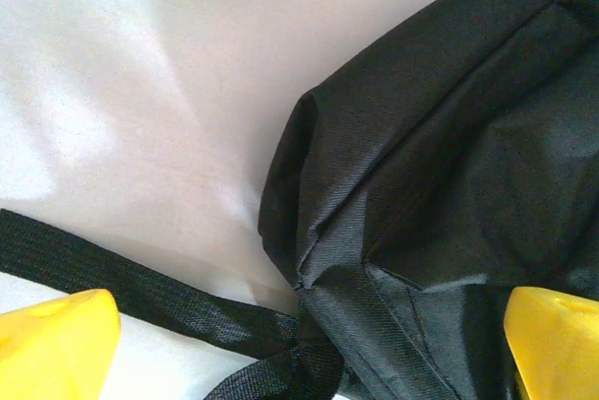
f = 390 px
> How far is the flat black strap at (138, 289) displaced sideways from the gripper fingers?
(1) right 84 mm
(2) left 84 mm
(2)
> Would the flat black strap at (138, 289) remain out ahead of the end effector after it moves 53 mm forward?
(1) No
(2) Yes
(2)
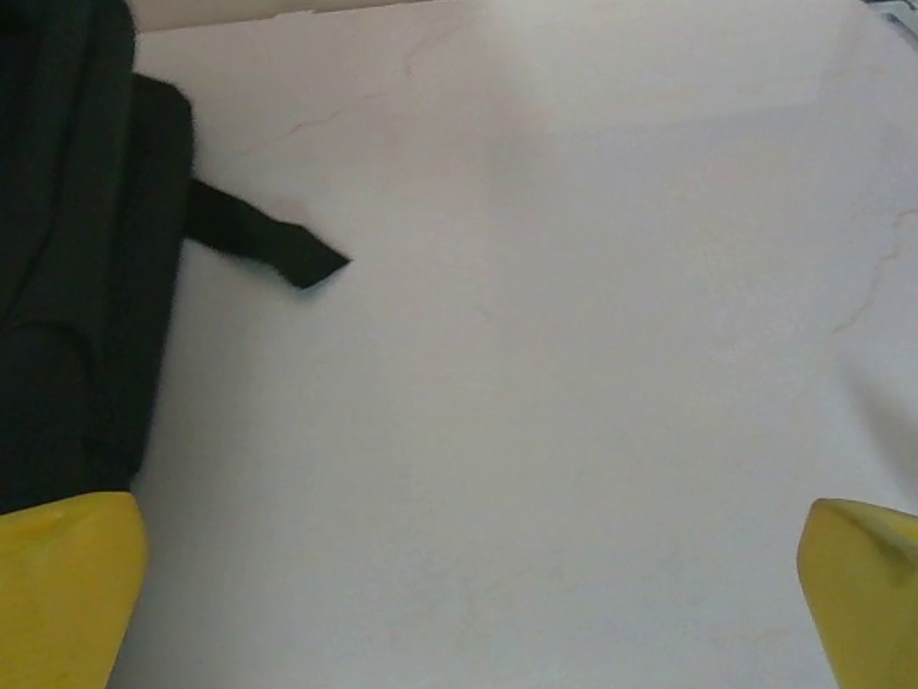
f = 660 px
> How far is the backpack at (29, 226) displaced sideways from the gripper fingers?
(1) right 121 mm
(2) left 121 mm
(2)
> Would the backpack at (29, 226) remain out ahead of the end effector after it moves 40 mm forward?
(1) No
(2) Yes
(2)
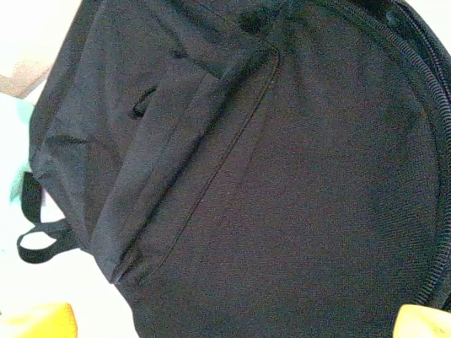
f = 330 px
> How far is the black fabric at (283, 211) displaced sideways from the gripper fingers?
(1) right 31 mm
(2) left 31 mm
(1)
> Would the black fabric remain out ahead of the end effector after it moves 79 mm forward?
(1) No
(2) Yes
(2)
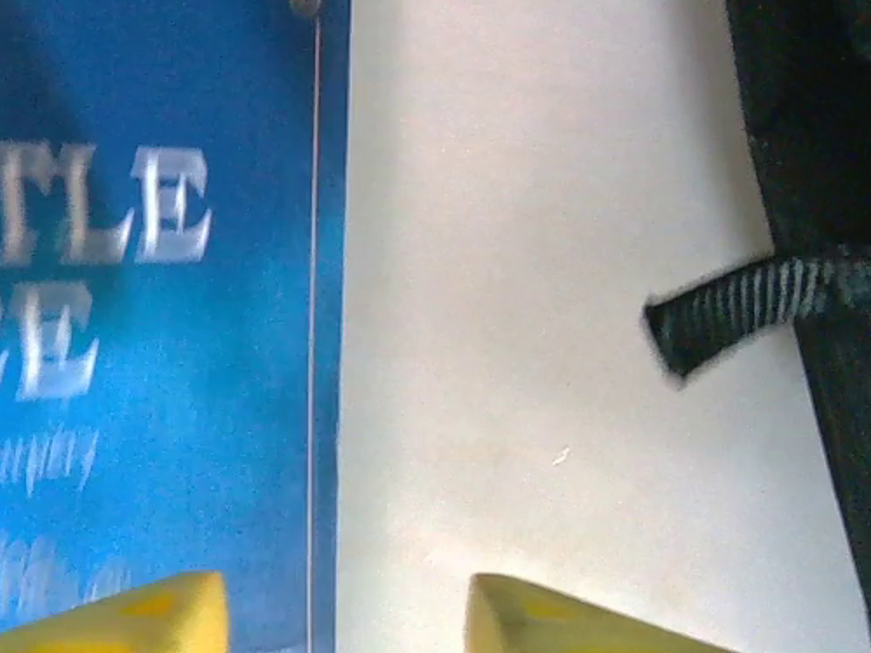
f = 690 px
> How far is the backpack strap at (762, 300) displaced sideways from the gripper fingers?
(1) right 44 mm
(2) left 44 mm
(1)
